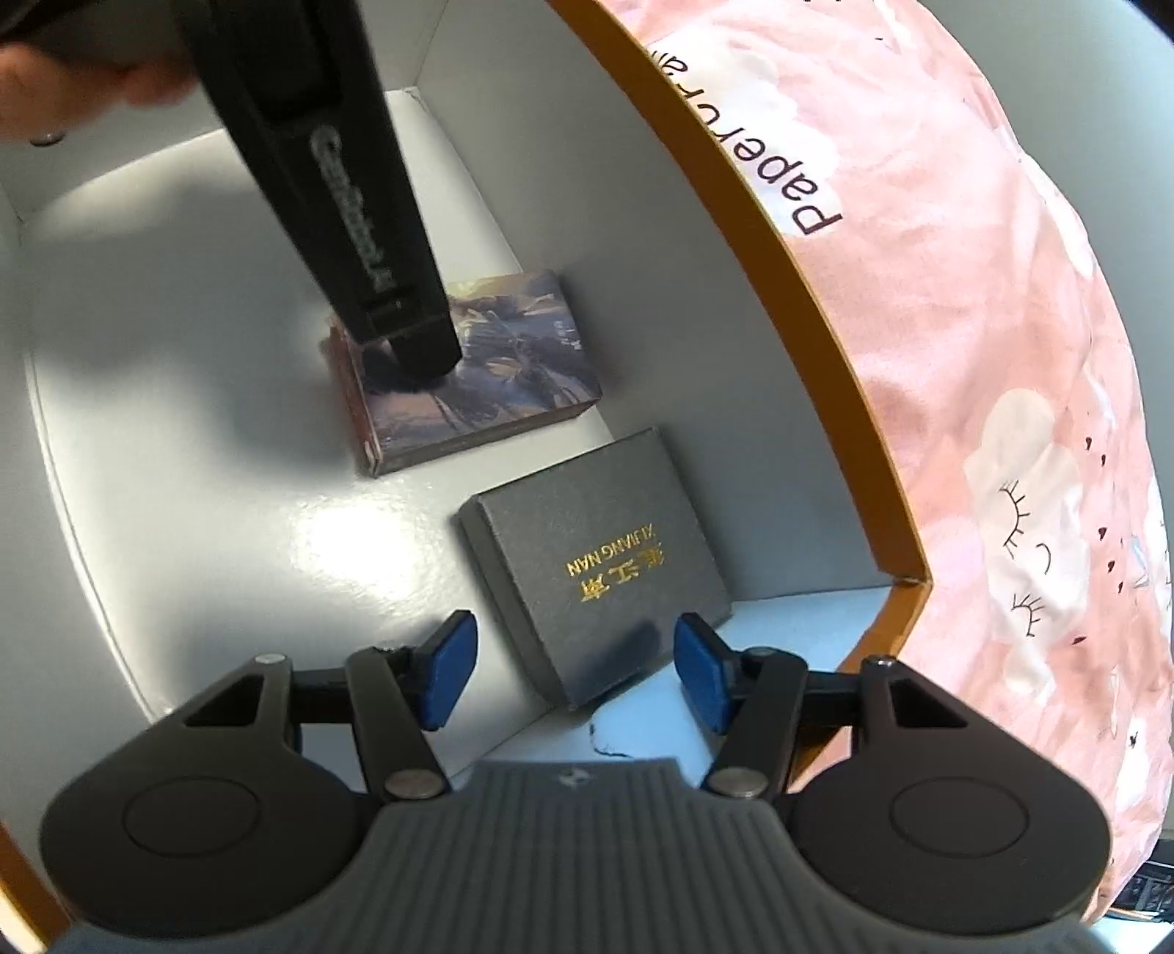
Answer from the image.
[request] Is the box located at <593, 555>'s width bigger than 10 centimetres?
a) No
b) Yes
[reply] a
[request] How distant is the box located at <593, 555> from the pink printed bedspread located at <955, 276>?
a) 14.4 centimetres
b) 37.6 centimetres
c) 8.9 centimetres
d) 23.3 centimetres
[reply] d
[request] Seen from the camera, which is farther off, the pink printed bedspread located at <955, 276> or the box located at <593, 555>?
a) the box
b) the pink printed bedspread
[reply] b
